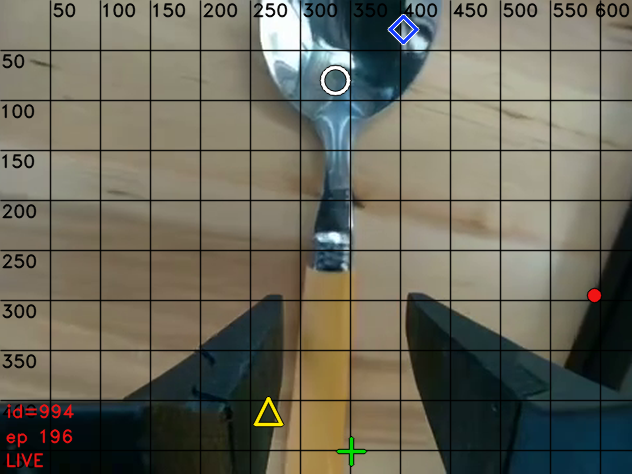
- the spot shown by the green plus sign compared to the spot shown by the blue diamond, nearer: the spot shown by the blue diamond
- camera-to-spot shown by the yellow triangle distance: 0.083 metres
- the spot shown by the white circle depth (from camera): 0.105 metres
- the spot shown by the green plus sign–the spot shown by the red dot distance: 0.097 metres
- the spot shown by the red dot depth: 0.144 metres
